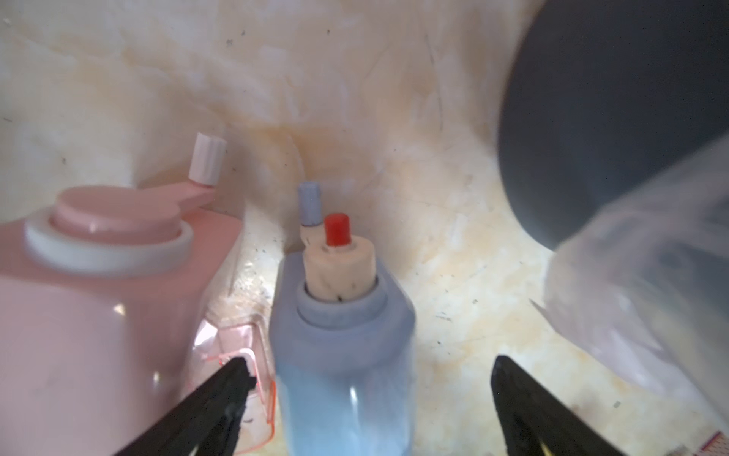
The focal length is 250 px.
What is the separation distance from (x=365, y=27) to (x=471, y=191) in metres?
0.110

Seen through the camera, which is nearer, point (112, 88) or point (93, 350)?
point (93, 350)

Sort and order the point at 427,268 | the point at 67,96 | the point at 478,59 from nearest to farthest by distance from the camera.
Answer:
the point at 67,96, the point at 478,59, the point at 427,268

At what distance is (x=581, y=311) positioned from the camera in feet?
0.286

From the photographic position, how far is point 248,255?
0.146m

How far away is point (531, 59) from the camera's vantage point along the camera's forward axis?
0.464 feet

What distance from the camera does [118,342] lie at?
0.066 meters

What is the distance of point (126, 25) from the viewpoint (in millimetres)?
106

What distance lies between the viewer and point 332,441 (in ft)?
0.267

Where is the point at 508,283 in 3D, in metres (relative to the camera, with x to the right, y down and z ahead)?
(0.112, 0.043, 0.205)

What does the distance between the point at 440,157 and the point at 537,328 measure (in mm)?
180

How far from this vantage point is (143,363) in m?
0.069

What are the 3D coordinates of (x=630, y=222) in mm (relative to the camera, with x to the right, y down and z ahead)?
(64, -1, 63)

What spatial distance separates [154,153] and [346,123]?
9.3cm

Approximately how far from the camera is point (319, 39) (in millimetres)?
125

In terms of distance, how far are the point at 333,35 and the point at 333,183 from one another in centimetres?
6.9

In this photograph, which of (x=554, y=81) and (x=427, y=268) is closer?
(x=554, y=81)
